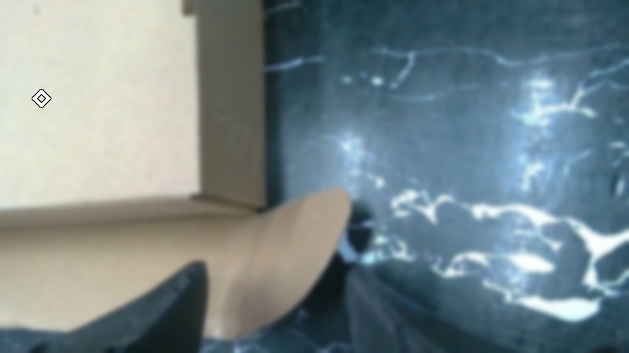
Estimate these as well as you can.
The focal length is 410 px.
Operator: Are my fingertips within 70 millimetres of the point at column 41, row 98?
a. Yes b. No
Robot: b
